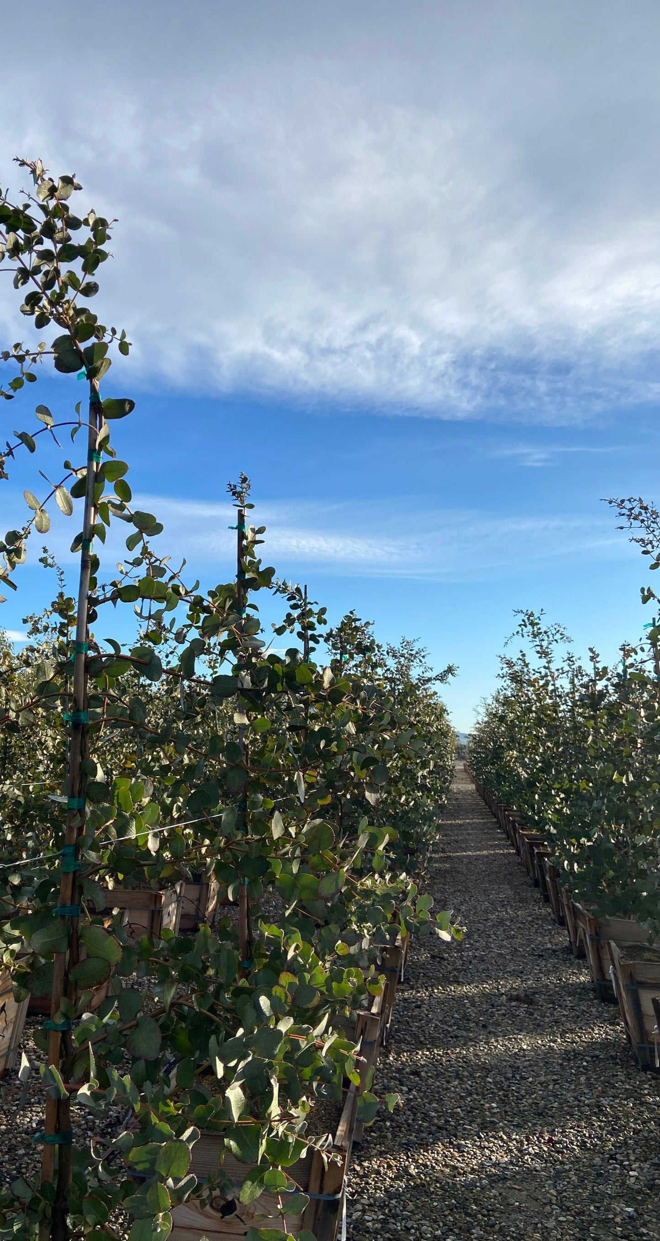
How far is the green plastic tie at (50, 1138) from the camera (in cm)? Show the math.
Opposite edges: (33, 1137), (72, 1137)
Real span ≈ 7.8 cm
Apparent span = 72 - 33 = 39 px
Focal length ≈ 750 px
Depth = focal length × real span / apparent span = 750 × 7.8 / 39 = 150.0 cm
